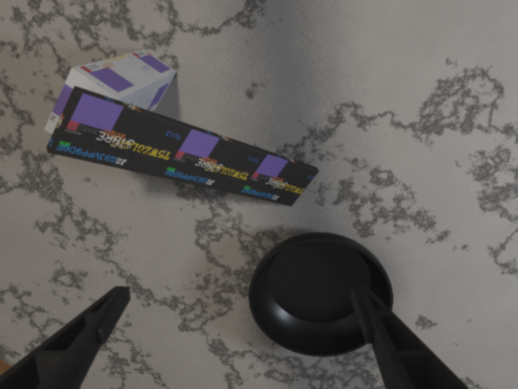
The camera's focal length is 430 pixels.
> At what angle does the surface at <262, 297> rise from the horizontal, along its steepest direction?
56°
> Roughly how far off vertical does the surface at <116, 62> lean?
0°
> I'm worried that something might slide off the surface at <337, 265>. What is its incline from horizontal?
0°
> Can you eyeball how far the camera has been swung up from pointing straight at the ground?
24°
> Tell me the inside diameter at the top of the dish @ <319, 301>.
0.124 metres
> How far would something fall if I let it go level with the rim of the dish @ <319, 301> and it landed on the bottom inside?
0.030 metres
